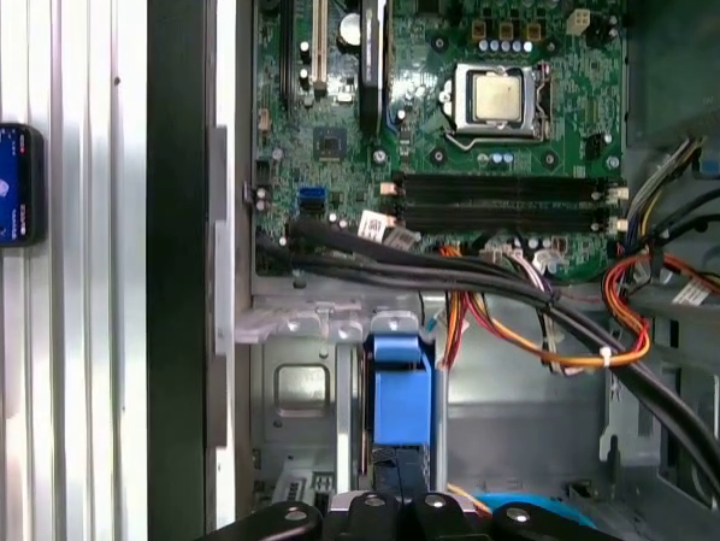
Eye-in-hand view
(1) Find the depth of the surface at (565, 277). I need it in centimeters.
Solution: 31.8 cm
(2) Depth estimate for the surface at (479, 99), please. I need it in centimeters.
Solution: 31.2 cm
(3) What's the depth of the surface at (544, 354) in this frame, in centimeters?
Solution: 24.0 cm
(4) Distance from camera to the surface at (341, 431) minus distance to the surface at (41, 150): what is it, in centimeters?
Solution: -14.7 cm
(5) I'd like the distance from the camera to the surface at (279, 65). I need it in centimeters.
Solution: 31.1 cm
